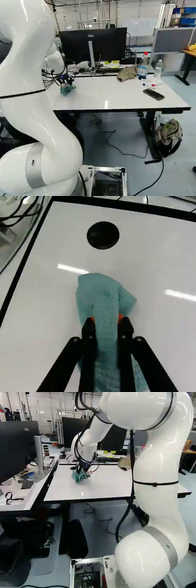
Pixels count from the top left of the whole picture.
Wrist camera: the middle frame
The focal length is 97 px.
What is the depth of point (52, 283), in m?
0.247
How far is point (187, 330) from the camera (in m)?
0.212
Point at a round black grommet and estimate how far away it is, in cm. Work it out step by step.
Pixel: (102, 235)
Edge pixels: (86, 235), (119, 235)
Size in the image = 119 − 86 = 33 px
Actual size ≈ 9.0 cm
Distance from the camera = focal length × actual size ÷ size in the image = 97 × 9.0 ÷ 33 = 26.5 cm
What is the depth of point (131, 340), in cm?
12.6
